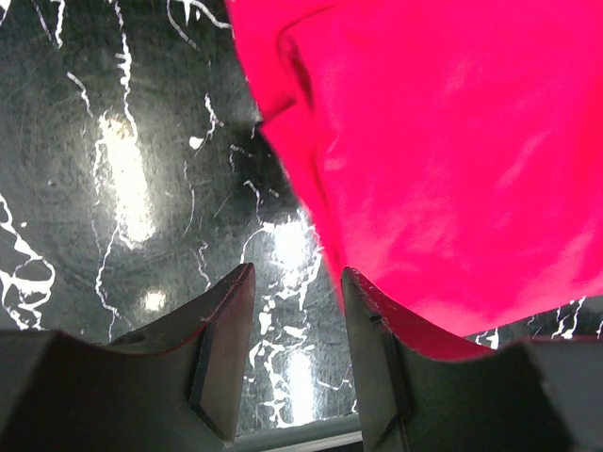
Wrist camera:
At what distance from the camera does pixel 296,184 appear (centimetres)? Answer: 19.0cm
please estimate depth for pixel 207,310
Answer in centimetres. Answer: 9.5cm
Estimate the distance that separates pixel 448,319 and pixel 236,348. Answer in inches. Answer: 5.5in
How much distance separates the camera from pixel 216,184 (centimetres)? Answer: 18.8cm
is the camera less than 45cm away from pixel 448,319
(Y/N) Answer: Y
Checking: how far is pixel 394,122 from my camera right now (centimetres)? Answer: 17.7cm
